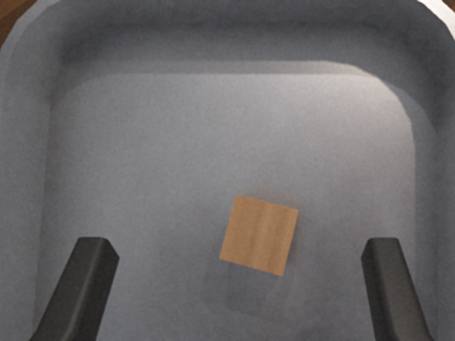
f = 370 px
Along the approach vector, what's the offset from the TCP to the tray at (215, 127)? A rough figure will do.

Close to 0.07 m.

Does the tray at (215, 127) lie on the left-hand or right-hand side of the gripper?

My answer: left.

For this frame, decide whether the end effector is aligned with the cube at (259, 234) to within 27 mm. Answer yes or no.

yes

